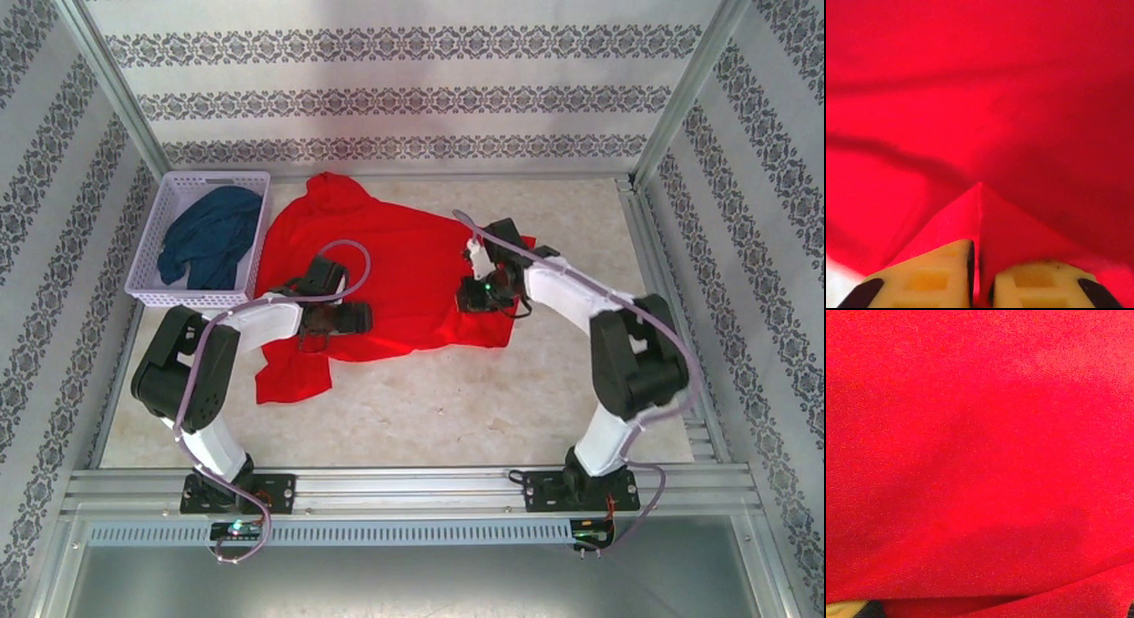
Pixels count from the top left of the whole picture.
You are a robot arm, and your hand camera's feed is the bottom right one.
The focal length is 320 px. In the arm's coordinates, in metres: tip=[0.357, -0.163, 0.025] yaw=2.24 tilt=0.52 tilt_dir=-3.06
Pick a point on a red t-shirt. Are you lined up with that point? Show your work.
Red t-shirt: at (1006, 421)
Where the gripper would land: (998, 607)
Gap right in the picture ≈ 0.001 m
Gap up in the picture ≈ 0.056 m
Picture right, in the arm's axes = (cos(yaw), sin(yaw)) = (cos(2.24), sin(2.24)) = (-0.620, 0.784)
Picture up, in the arm's axes = (-sin(yaw), cos(yaw)) = (-0.784, -0.620)
Move = gap right × picture right + gap up × picture up = 0.001 × (-0.620, 0.784) + 0.056 × (-0.784, -0.620) = (-0.045, -0.034) m
Goal = tip + move = (0.357, -0.163) + (-0.045, -0.034) = (0.312, -0.197) m
Distance to move = √((-0.045)² + (-0.034)²) = 0.056 m
Lined up (within 0.02 m)? 0.056 ≥ 0.02, so no
